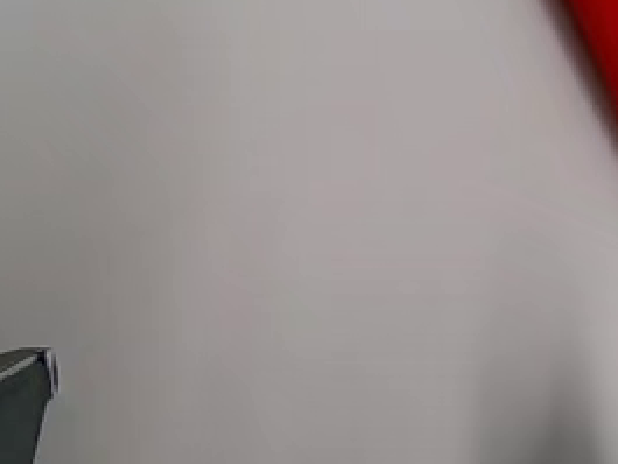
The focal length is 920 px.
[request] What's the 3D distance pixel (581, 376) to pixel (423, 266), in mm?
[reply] About 26 mm
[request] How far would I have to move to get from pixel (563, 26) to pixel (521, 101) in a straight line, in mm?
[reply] About 22 mm
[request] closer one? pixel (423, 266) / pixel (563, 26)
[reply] Pixel (423, 266)
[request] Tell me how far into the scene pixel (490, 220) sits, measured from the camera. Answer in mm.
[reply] About 136 mm
